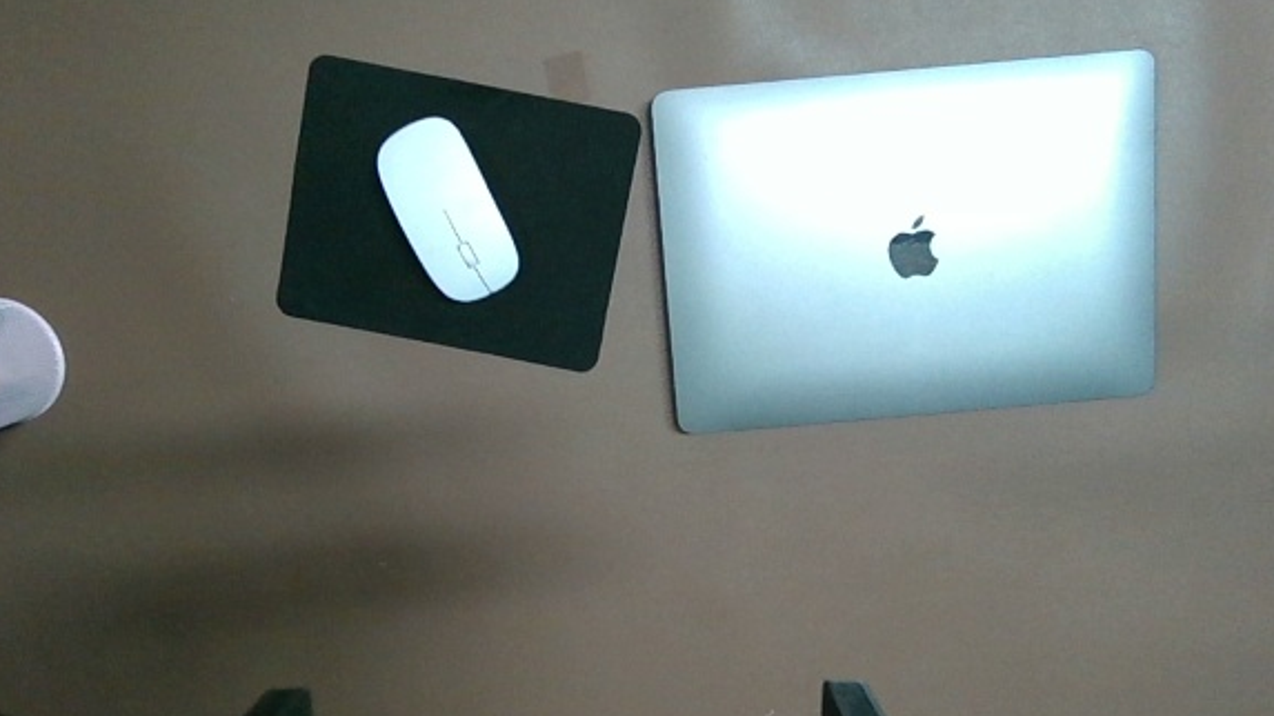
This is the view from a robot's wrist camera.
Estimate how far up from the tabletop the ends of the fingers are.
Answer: I'd estimate 15.4 in.
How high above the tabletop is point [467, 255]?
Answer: It's 0.9 in up.
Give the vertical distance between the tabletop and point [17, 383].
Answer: Its height is 1.3 in.
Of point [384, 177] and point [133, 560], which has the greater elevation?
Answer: It's point [384, 177].
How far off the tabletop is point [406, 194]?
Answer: It's 1.0 in up.
